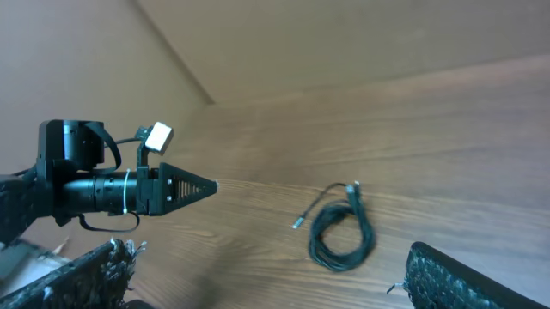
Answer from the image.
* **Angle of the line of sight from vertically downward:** 52 degrees
